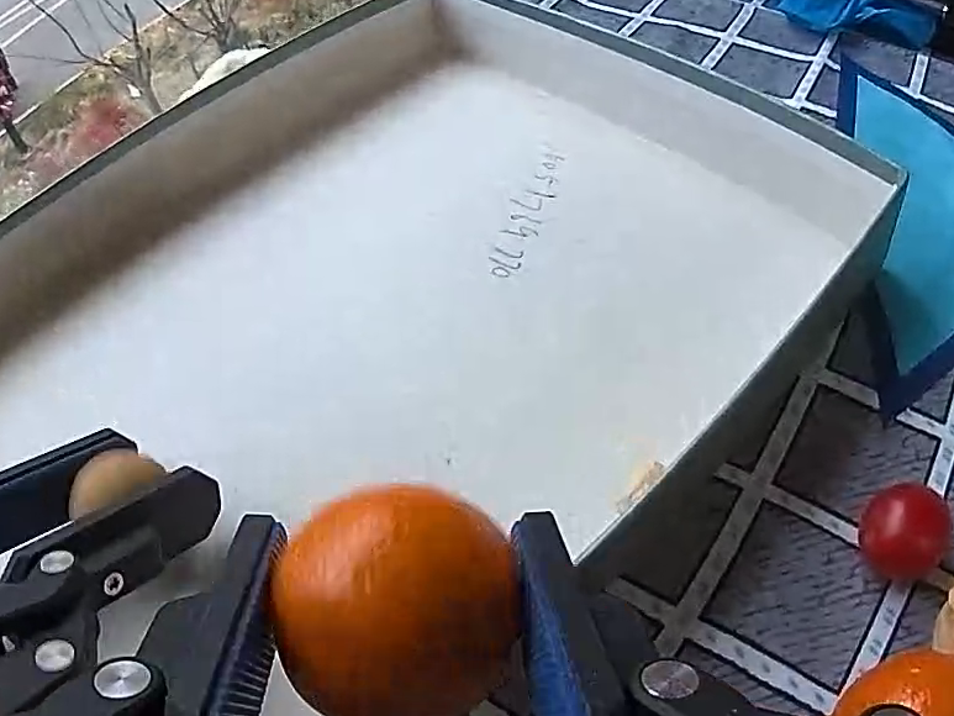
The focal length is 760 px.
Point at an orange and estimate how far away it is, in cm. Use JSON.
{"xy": [393, 601], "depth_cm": 9.5}
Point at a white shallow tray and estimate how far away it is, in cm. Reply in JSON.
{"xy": [502, 256], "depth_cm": 22.2}
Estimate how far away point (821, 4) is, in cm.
26.7
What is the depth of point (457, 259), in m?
0.225
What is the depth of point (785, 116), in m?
0.195
